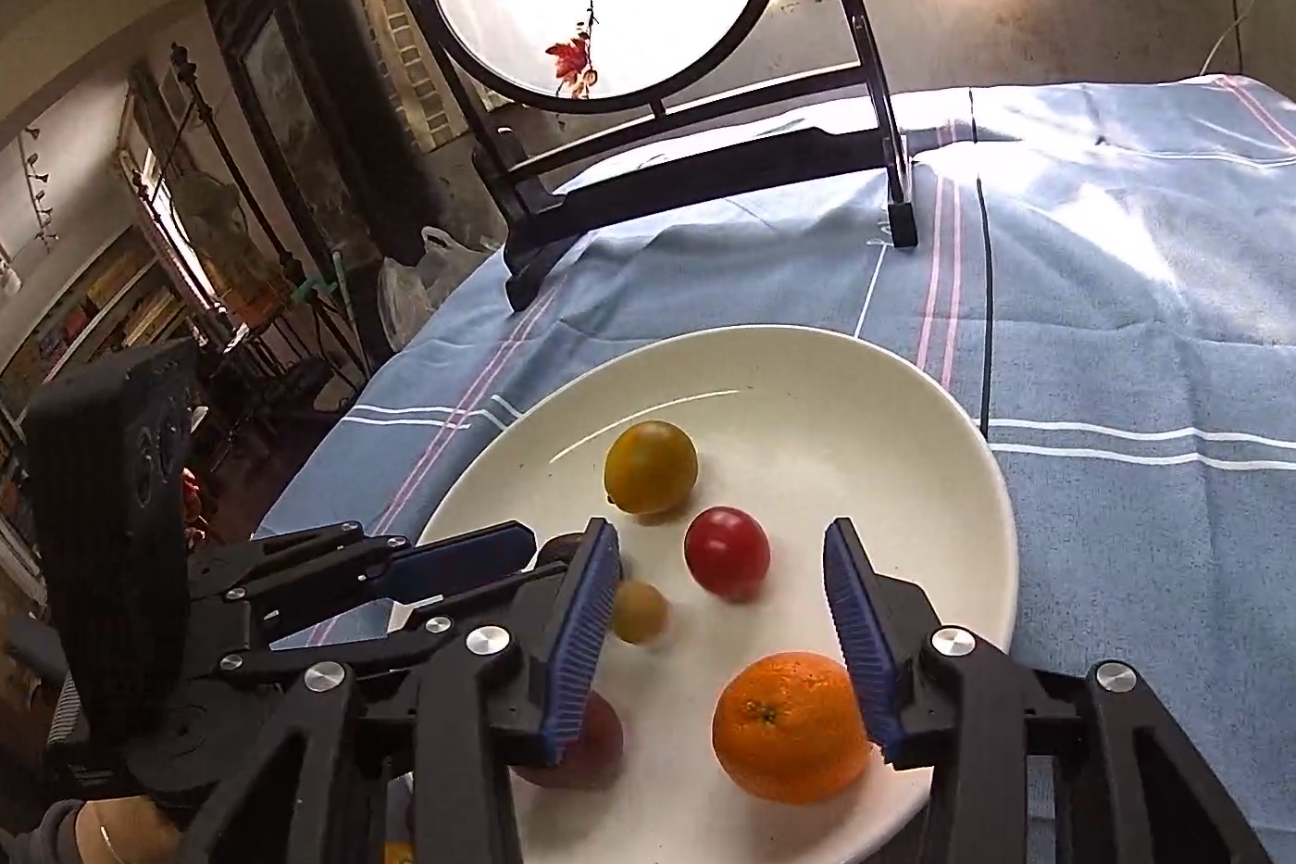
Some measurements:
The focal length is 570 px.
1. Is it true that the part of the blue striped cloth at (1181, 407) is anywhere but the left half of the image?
yes
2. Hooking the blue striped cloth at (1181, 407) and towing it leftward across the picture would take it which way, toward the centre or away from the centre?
toward the centre
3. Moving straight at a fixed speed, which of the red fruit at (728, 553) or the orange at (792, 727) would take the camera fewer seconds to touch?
the orange
